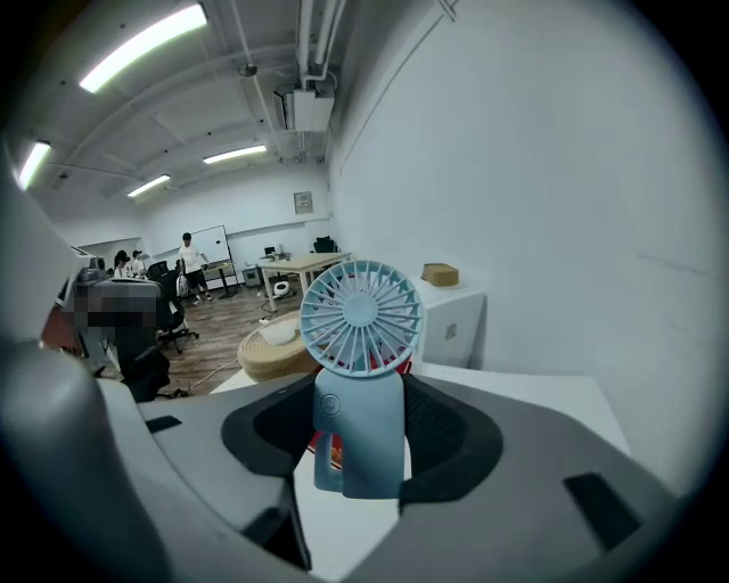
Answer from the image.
In this photo, of the surface at [404, 230] and the surface at [277, 349], the more distant one is the surface at [404, 230].
By my estimate, the surface at [247, 232] is 3.97 m from the camera.
Subtracting the depth of the surface at [272, 337] from that of the surface at [232, 191] gives 3.13 m.
Between the surface at [275, 309] and the surface at [300, 162], the one lying at greater depth is the surface at [300, 162].
